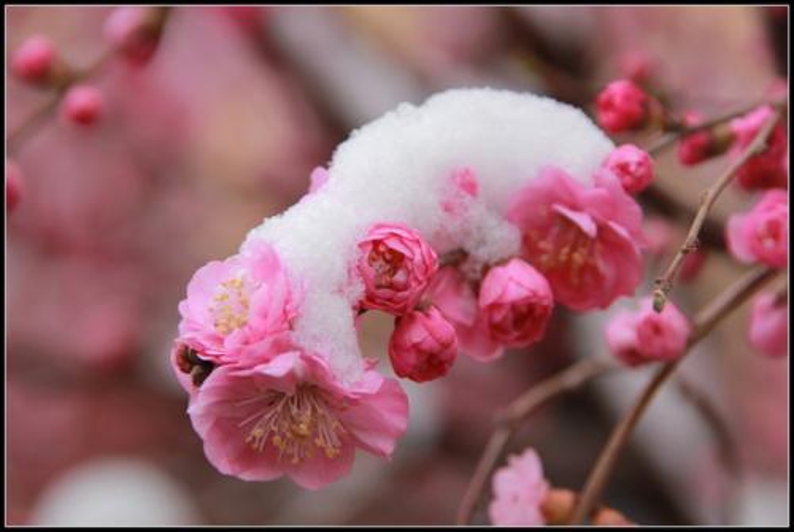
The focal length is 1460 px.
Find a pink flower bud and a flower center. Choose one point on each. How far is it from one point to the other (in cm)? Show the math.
Pink flower bud: pixel (394, 267), depth ≈ 16.4 cm
Flower center: pixel (296, 424), depth ≈ 17.1 cm
Difference across the image ≈ 2.2 cm
Depth difference = 17.1 − 16.4 = 0.7 cm
Total distance = √(difference across the image² + depth difference²) = √(2.2² + 0.7²) = 2.3 cm
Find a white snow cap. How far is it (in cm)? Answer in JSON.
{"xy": [416, 194], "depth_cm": 17.5}
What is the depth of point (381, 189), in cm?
17.3
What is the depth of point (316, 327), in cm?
16.1
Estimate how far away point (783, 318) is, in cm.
21.3
